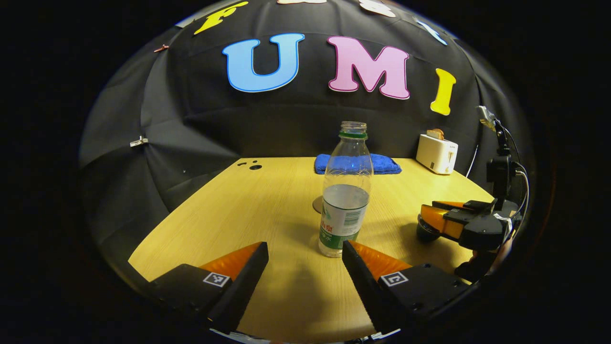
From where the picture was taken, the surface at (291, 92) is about forty-nine centimetres away.
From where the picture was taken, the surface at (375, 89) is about forty-six centimetres away.
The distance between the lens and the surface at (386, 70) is forty centimetres.
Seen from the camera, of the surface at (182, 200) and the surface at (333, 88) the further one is the surface at (182, 200).
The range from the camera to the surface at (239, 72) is forty-two centimetres.
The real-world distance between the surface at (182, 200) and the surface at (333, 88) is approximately eighty-six centimetres.
